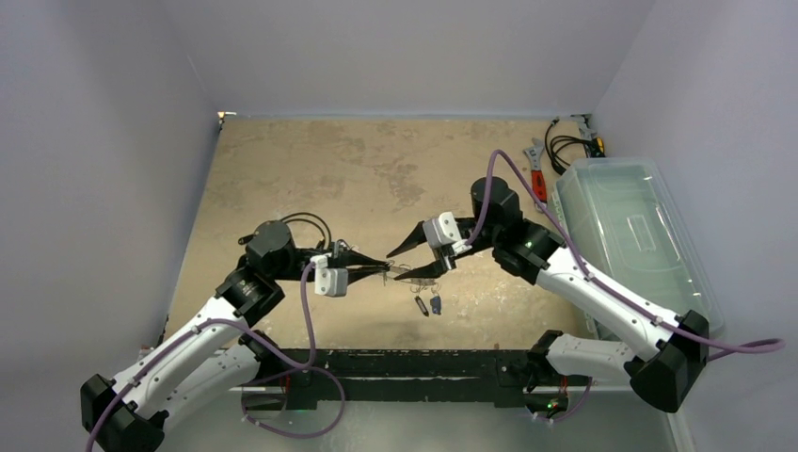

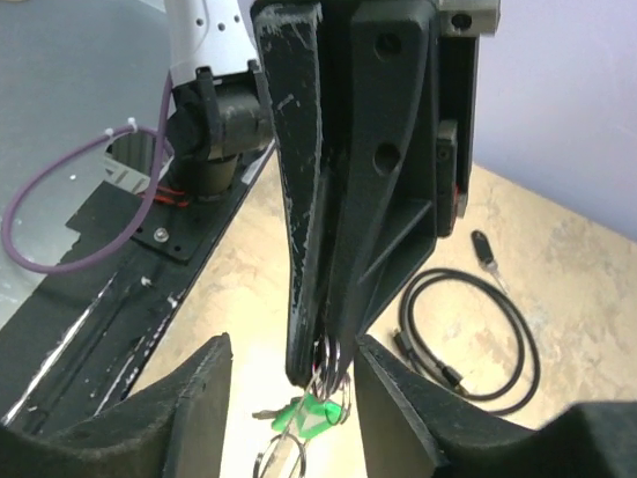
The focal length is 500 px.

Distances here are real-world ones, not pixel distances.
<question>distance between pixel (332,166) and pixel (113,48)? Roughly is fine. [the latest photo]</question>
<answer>Straight line: 564 mm.</answer>
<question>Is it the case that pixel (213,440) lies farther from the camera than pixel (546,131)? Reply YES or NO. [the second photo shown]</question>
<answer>NO</answer>
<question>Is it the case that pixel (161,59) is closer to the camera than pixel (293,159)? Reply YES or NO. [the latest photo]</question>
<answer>NO</answer>
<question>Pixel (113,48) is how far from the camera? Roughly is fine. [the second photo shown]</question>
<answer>The camera is 616 mm from pixel (113,48).</answer>
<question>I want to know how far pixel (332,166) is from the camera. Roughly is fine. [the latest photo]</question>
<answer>Close to 164 mm.</answer>
